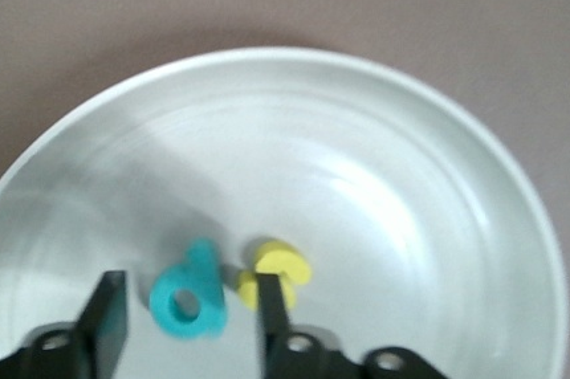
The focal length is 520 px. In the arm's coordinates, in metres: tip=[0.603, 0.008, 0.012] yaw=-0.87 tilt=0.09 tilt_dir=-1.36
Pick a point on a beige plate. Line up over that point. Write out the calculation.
Beige plate: at (382, 155)
Where the gripper would land: (193, 304)
Error right in the image ≈ 0.064 m
Error up in the image ≈ 0.044 m
Image right, in the arm's axes = (cos(yaw), sin(yaw)) = (cos(-0.87), sin(-0.87)) = (0.645, -0.764)
Image up, in the arm's axes = (-sin(yaw), cos(yaw)) = (0.764, 0.645)
Move = error right × image right + error up × image up = 0.064 × (0.645, -0.764) + 0.044 × (0.764, 0.645) = (0.075, -0.021) m
Target = tip + move = (0.603, 0.008) + (0.075, -0.021) = (0.678, -0.013) m
Length of the move = √(0.075² + (-0.021)²) = 0.078 m
Lined up before moving (within 0.02 m)? 0.078 ≥ 0.02, so no
